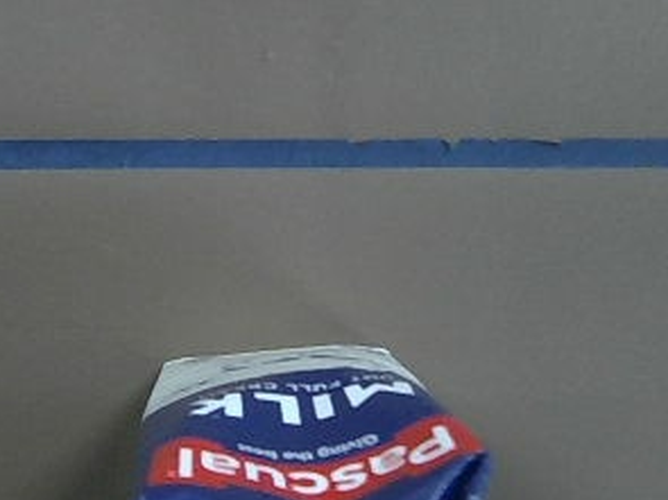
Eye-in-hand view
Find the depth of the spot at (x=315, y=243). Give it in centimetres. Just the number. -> 35.3
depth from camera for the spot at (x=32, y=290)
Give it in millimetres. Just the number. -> 344
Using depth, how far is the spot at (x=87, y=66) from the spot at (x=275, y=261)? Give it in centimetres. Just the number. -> 9.0
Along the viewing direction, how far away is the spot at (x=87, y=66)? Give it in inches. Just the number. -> 13.5
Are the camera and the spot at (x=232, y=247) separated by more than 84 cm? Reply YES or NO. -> NO
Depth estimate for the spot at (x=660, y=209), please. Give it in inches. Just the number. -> 14.3
